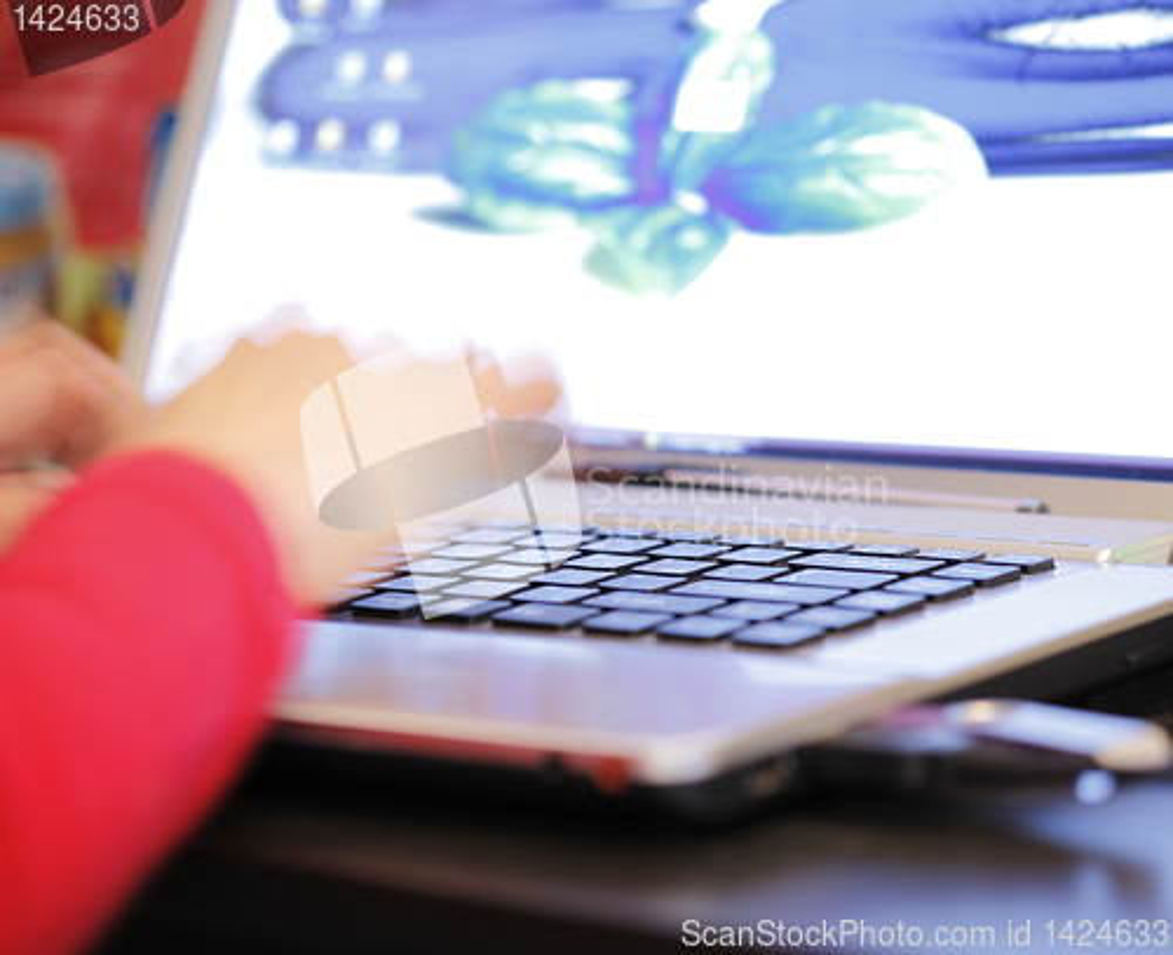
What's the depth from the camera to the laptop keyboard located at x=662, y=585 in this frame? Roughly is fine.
64cm
